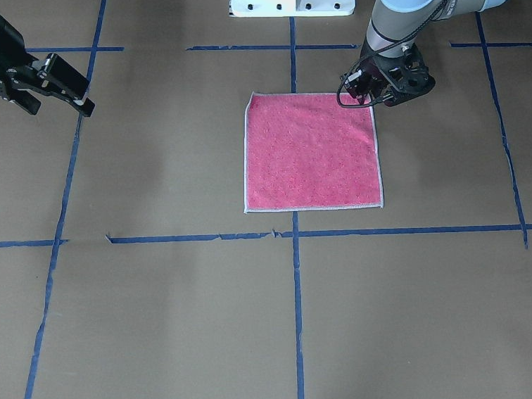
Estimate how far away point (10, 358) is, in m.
0.732
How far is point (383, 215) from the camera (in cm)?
85.3
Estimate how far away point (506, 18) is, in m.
1.059
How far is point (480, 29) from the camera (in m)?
1.037
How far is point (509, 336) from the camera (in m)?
0.780
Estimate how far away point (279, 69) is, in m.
0.971
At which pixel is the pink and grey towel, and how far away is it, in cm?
(302, 151), 89.4 cm
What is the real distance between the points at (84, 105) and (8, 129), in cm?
37.1
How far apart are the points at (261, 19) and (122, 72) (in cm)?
29.9
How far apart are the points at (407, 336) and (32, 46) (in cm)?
90.4
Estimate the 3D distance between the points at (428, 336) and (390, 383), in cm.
9.4
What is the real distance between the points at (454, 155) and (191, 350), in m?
0.568
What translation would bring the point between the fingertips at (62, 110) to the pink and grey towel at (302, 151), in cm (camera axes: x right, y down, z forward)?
31.7, 4.5, 22.7
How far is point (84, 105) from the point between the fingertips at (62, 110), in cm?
6.1
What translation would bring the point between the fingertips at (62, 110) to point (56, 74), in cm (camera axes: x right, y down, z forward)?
4.7, -2.8, -9.9
